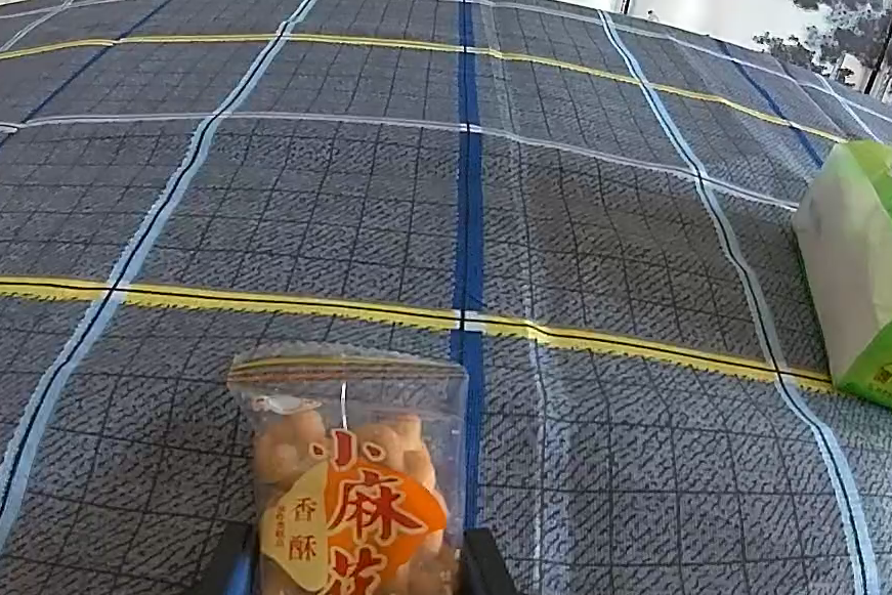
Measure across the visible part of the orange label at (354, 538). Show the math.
Real size ≈ 2.8 cm
Opposite edges: (309, 592), (407, 476)
Apparent size = √((407 − 309)² + (592 − 476)²) = 152 px
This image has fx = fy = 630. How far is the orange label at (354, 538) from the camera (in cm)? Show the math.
Distance from the camera = focal length × real size / apparent size = 630 × 2.8 / 152 = 11.6 cm
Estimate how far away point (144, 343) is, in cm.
16.6
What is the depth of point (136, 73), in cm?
28.9
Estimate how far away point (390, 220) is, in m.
0.202
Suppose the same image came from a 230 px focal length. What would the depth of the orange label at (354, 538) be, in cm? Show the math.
Distance from the camera = focal length × real size / apparent size = 230 × 2.8 / 152 = 4.2 cm
